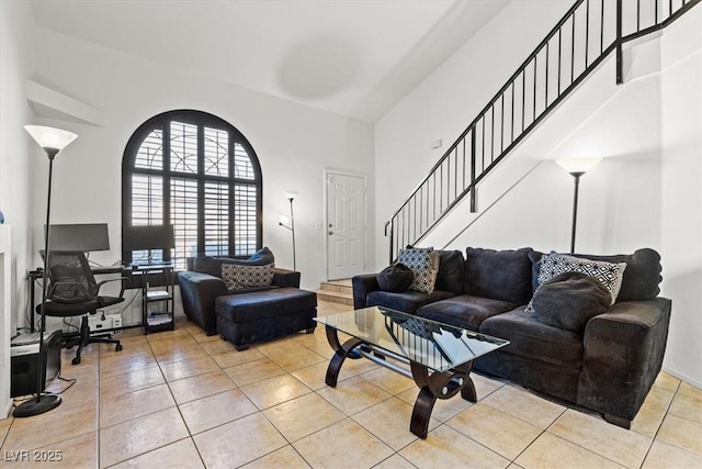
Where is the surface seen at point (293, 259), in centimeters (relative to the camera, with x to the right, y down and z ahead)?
(-96, 42, 539)

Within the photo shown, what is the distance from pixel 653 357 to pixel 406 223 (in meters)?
3.99

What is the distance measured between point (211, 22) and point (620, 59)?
4146mm

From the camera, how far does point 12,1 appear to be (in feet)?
8.60

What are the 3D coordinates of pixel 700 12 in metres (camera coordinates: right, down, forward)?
(2.47, -1.57, 2.29)

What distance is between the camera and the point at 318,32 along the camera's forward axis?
14.1ft

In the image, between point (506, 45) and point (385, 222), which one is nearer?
point (506, 45)

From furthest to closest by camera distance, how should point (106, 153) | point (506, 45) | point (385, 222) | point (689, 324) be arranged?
point (385, 222)
point (506, 45)
point (106, 153)
point (689, 324)

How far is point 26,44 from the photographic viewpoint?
316cm

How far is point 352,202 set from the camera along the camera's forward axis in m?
6.23

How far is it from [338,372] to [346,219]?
3.97 metres

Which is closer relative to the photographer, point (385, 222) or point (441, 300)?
point (441, 300)

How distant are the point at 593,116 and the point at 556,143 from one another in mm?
362

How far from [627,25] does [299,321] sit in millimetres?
4613

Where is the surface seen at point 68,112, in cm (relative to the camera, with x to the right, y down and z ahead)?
(-294, -127, 338)

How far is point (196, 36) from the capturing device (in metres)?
3.91

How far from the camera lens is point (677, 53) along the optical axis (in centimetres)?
250

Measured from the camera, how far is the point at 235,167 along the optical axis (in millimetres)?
4832

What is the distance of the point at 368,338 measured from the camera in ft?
7.20

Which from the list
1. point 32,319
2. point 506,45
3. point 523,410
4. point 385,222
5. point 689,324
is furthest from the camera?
point 385,222

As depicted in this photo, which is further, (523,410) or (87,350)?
(87,350)

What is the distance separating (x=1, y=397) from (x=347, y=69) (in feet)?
16.9

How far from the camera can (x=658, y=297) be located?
2.47 metres
